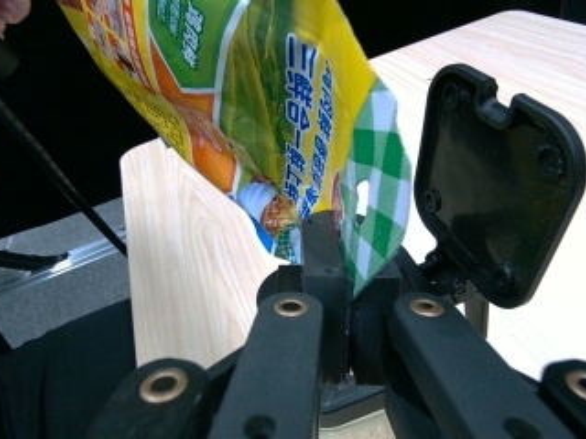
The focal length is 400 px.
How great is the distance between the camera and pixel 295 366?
0.189ft

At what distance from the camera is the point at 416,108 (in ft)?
1.411

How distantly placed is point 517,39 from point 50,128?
48.41 inches

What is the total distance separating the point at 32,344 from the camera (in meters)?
0.400

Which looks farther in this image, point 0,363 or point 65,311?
point 65,311

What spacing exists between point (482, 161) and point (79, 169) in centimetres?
139.5

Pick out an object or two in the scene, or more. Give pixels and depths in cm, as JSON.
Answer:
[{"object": "black rounded-square lid", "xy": [495, 183], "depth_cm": 13.2}]

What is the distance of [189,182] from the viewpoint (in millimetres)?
419

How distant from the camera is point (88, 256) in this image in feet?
4.346

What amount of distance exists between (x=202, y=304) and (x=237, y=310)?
0.097ft

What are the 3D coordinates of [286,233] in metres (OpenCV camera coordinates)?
(-0.003, 0.006, 0.167)

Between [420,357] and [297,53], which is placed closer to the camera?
[420,357]

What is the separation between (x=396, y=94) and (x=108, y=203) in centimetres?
130.1

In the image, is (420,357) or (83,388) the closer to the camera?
(420,357)

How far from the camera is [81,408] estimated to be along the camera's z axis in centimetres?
33.4

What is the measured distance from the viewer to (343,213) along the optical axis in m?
0.089

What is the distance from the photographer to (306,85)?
9.3cm

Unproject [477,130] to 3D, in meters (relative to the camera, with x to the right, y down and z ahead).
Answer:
(0.063, -0.030, 0.135)
